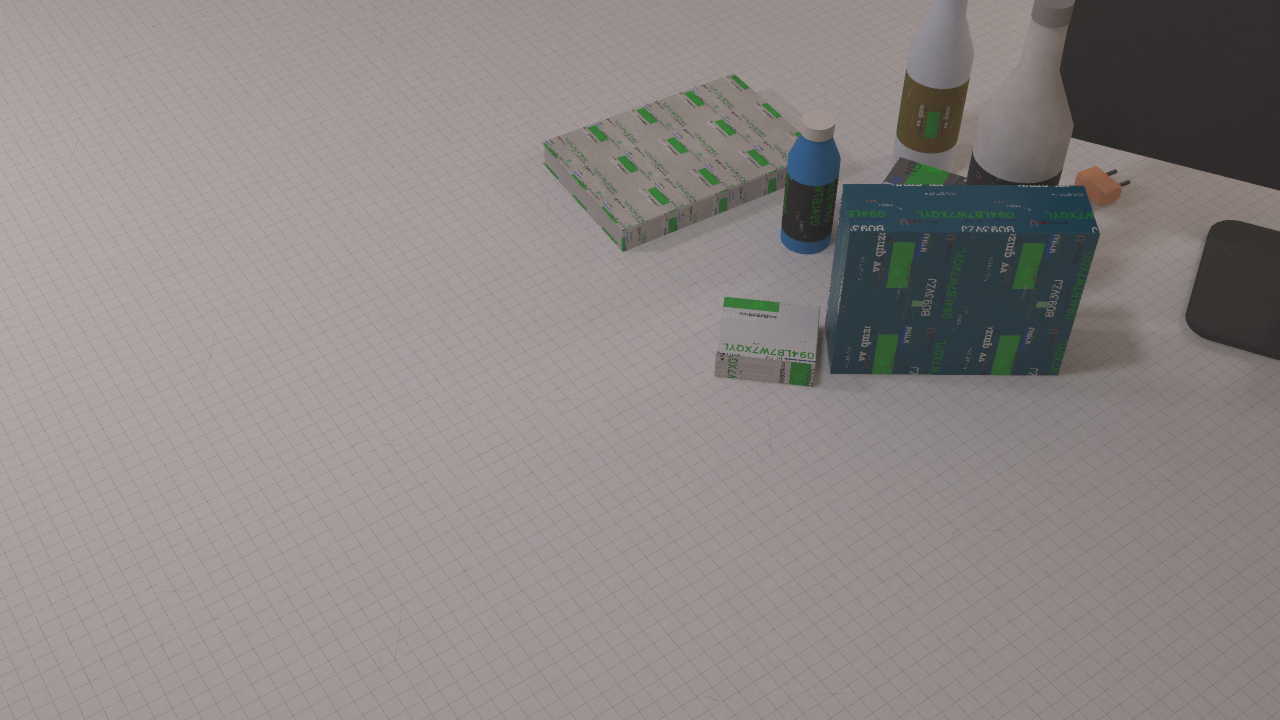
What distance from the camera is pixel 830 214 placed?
1.347 meters

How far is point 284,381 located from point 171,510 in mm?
155

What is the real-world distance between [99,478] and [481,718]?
0.390 meters

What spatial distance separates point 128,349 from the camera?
4.200ft

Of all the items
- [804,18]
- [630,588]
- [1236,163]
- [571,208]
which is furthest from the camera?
[804,18]

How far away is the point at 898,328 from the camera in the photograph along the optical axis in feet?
4.006

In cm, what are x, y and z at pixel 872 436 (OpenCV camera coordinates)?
(19.3, 6.3, 121.2)

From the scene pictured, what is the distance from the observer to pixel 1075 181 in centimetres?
143.7

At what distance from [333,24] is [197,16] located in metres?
0.157

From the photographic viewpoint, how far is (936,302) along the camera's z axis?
3.935 feet

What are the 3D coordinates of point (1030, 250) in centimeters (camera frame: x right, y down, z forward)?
(30.9, -8.7, 115.8)

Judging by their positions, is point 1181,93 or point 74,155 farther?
point 74,155

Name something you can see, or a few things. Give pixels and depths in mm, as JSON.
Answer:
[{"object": "book", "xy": [674, 160], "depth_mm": 1427}, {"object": "box", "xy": [767, 341], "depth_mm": 1248}]

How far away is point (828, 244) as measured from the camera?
4.519ft

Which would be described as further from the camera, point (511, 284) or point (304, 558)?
point (511, 284)

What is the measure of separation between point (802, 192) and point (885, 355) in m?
0.177

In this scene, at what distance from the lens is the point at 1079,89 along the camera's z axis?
1.272 meters

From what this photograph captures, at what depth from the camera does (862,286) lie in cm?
118.7
